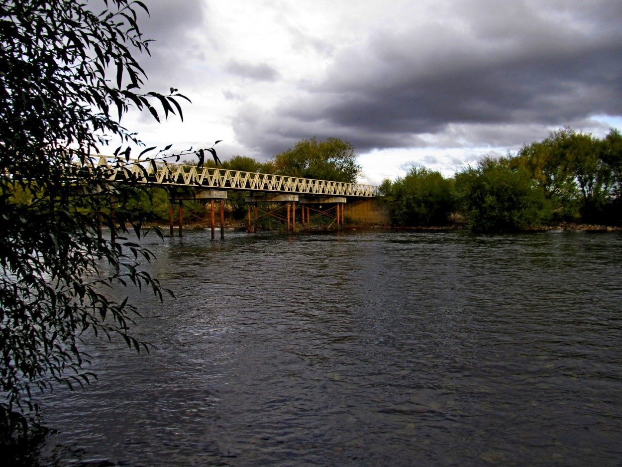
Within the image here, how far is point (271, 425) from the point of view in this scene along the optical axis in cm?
572

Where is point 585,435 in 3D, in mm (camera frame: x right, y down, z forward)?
(2984, 2194, 5387)

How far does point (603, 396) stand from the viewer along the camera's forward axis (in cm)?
638

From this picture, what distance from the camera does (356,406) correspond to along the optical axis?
6195mm

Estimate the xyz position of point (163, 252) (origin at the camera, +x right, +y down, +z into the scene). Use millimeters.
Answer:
(-8627, 1091, 28969)

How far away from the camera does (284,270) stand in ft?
63.7

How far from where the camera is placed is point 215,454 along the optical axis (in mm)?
5102

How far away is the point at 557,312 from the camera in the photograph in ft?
36.9

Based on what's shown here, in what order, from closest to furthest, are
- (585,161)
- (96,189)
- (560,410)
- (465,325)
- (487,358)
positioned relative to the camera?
(96,189) → (560,410) → (487,358) → (465,325) → (585,161)

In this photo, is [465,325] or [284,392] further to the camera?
[465,325]

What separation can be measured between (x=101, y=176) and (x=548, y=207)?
5225cm

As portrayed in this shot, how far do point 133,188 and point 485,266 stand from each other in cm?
1791

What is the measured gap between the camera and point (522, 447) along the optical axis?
16.9 ft

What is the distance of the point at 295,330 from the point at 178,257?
56.4 feet

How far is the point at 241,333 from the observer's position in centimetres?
959

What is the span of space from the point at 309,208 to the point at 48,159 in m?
60.9

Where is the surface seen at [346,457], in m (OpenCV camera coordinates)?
(0.36, 2.26, 5.00)

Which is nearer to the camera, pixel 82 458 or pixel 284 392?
pixel 82 458

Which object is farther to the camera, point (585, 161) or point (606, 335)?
point (585, 161)

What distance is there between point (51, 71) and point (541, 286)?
564 inches

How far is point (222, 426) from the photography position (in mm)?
5688

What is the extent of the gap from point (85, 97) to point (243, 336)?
19.7 feet

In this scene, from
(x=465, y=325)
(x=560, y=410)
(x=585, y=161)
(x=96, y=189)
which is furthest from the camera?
(x=585, y=161)
